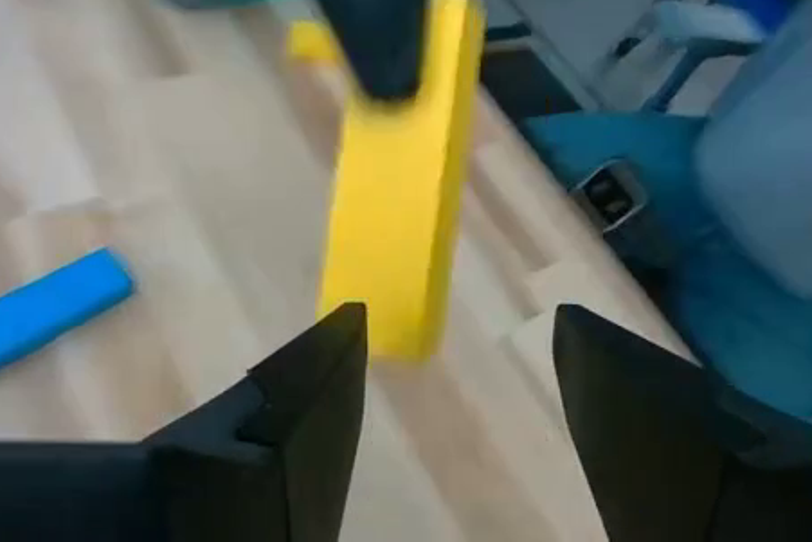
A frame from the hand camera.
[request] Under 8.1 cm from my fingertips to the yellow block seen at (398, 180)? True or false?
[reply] True.
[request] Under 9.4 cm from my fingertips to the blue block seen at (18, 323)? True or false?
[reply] False.
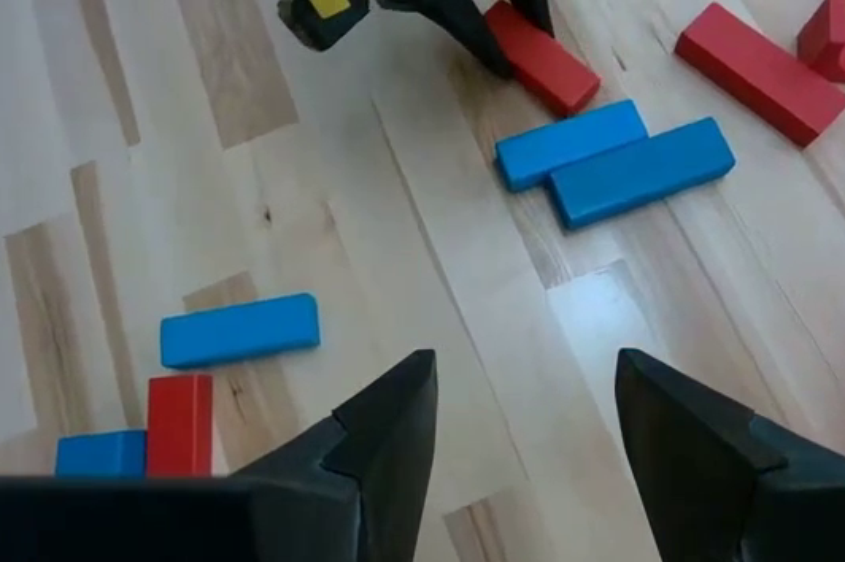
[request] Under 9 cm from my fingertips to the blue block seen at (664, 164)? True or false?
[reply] False.
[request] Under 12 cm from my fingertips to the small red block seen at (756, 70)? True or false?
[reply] False.
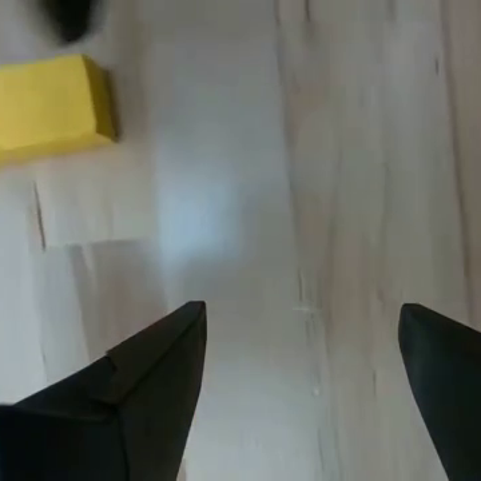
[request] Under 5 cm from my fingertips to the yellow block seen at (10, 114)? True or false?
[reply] False.
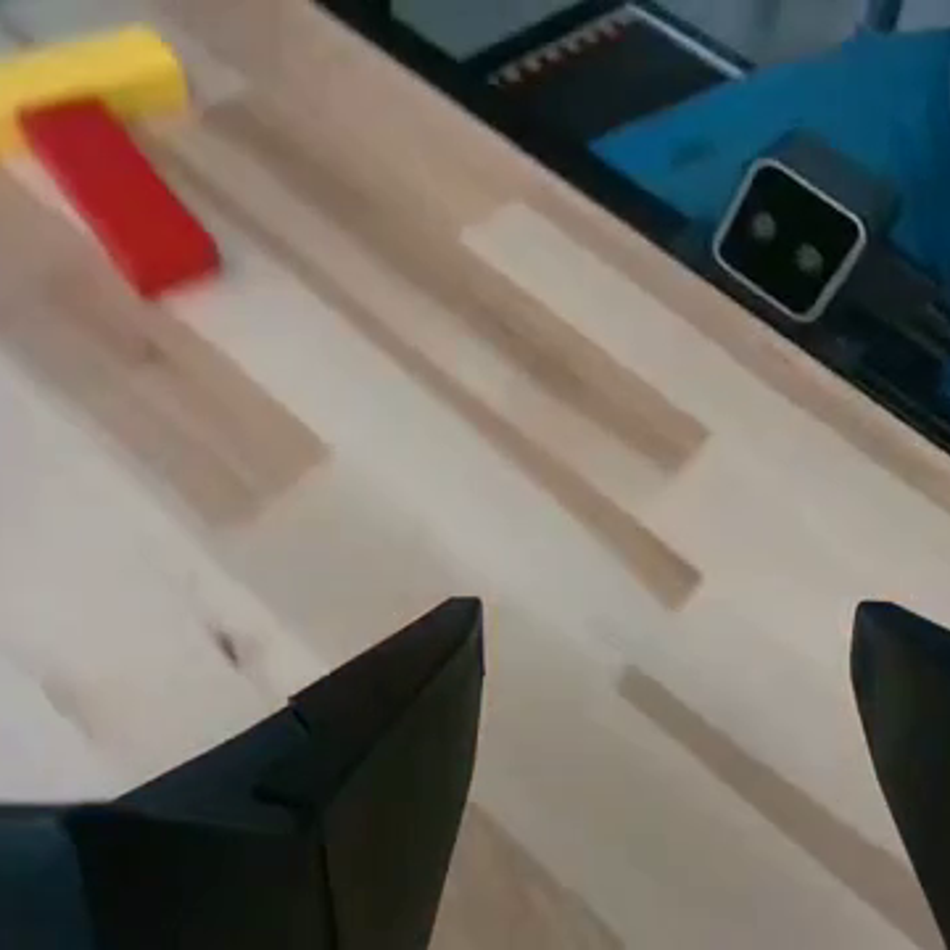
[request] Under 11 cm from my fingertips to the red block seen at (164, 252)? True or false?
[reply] False.
